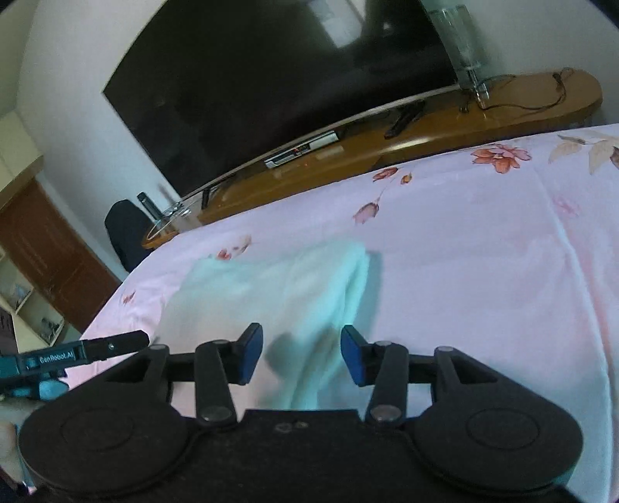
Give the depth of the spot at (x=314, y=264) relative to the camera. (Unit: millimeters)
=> 231 millimeters
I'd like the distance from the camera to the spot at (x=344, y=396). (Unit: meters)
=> 0.156 meters
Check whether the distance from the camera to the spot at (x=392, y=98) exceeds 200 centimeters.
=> nope
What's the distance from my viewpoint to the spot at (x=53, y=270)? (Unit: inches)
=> 90.9 inches
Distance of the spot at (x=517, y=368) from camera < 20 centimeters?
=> yep
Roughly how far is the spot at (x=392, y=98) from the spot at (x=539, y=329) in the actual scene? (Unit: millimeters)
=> 734 millimeters
